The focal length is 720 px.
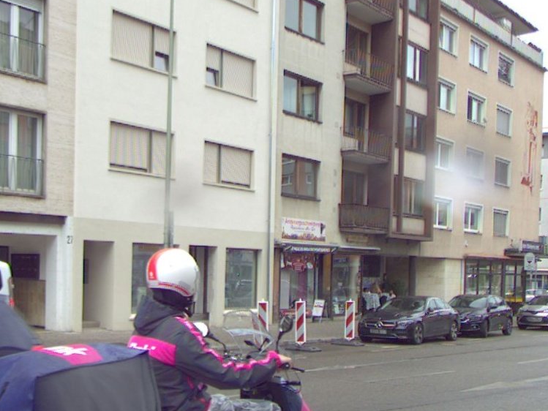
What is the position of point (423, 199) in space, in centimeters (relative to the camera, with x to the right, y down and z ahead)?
(677, -19, 3587)

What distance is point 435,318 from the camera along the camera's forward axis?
951 inches

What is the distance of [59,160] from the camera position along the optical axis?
18650mm

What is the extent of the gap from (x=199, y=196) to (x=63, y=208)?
5.53 m

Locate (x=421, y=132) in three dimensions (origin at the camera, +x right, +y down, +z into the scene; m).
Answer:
(6.62, -3.16, 36.15)

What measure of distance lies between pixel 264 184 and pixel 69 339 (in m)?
23.0

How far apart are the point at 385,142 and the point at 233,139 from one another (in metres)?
9.98

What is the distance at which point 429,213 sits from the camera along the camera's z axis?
118ft

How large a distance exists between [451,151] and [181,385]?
123 feet

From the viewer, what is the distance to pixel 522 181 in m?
48.6

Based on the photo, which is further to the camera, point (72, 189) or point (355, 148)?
point (355, 148)

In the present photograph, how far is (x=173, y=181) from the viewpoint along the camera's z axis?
2205 cm

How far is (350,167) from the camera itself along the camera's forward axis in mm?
32349

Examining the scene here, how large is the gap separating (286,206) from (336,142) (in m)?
4.34

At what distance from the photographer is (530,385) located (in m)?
11.8

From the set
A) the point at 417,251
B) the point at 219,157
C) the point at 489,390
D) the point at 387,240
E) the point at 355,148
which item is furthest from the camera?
the point at 417,251

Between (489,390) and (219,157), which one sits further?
(219,157)

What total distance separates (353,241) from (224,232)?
26.3ft

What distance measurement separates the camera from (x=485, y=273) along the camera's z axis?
43.7 m

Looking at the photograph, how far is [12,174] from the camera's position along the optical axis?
57.8ft

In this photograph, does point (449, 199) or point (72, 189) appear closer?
point (72, 189)

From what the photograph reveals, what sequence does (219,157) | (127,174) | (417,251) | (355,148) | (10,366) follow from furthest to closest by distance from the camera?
(417,251) > (355,148) > (219,157) > (127,174) > (10,366)

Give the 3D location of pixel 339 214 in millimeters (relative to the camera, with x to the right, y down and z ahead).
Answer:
(2513, 408, 30193)
